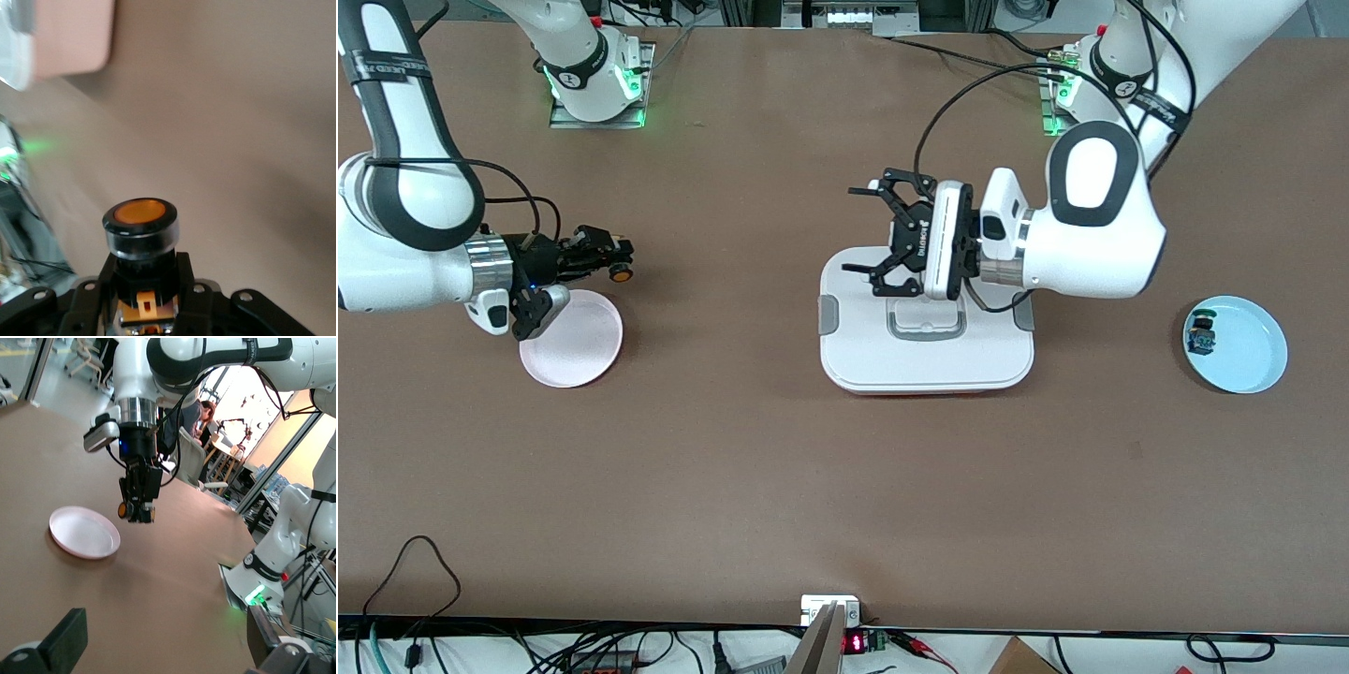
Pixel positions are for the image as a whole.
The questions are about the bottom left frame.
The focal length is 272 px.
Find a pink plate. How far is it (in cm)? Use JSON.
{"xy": [84, 533], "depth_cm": 71.9}
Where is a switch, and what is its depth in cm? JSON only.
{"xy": [122, 509], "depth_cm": 57.2}
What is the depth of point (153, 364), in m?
0.443
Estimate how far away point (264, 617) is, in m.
0.132
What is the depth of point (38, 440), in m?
0.991
